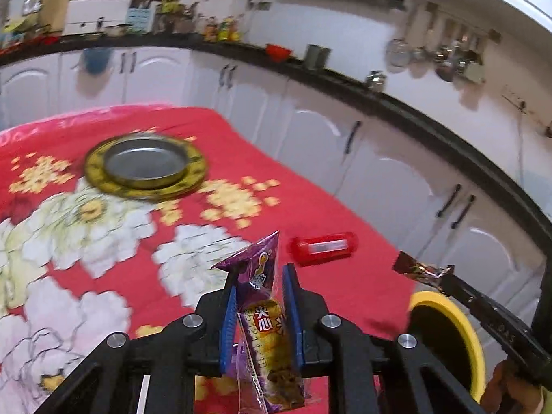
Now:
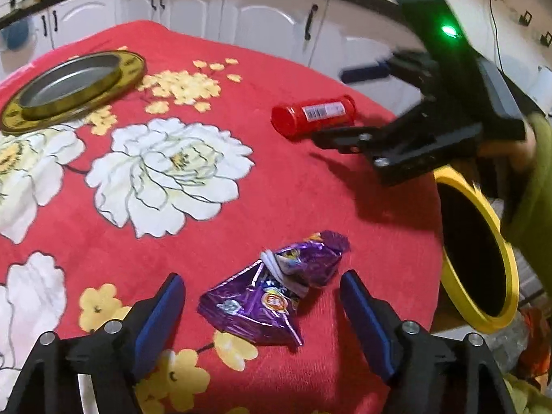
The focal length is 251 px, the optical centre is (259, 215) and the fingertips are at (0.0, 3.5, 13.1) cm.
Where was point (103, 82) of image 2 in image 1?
[175, 176]
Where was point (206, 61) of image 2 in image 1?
[255, 178]
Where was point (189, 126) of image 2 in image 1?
[231, 238]
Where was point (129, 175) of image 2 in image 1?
[184, 264]
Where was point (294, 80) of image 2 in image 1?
[315, 212]
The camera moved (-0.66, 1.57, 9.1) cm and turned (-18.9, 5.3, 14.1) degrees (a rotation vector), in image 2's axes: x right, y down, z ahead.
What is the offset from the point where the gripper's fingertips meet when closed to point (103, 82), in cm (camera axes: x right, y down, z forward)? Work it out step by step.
Match in image 1: (175, 176)
Lens distortion: too large to triangulate
Estimated depth ≈ 19.1 cm
Right of the camera ≈ -15.7 cm
Down from the camera ≈ -13.4 cm
Offset = (right, down, depth) - fingertips = (-15.7, -13.4, 19.1) - (0.0, 3.5, 13.1) = (-15.7, -16.9, 6.0) cm
Between the fingers? no
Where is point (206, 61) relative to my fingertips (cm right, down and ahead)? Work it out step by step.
Match in image 1: (255, 178)
Lens distortion: too large to triangulate
Estimated depth ≈ 26.3 cm
Right of the camera ≈ -6.5 cm
Down from the camera ≈ -19.0 cm
Offset = (right, down, depth) - fingertips = (-6.5, -19.0, 26.3) - (0.0, 3.5, 13.1) = (-6.5, -22.5, 13.2) cm
Between the fingers? no
